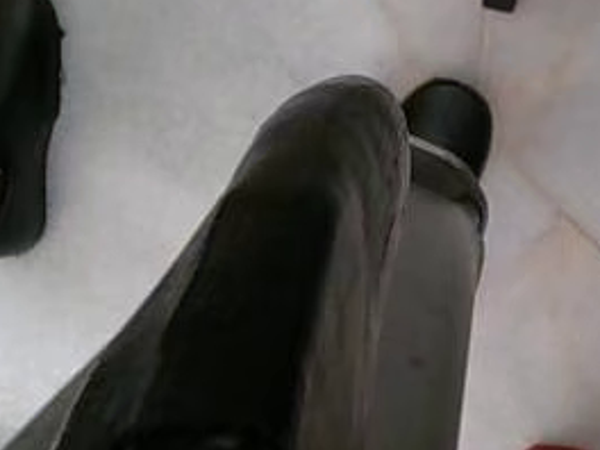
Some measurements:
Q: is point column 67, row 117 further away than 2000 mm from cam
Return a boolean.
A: false
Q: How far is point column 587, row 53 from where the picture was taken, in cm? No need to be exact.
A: 58 cm or so.
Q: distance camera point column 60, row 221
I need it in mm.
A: About 698 mm.
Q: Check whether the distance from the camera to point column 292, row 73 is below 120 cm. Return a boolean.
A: true
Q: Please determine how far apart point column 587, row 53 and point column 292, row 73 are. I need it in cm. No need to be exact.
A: roughly 20 cm
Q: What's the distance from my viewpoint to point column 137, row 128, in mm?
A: About 663 mm.
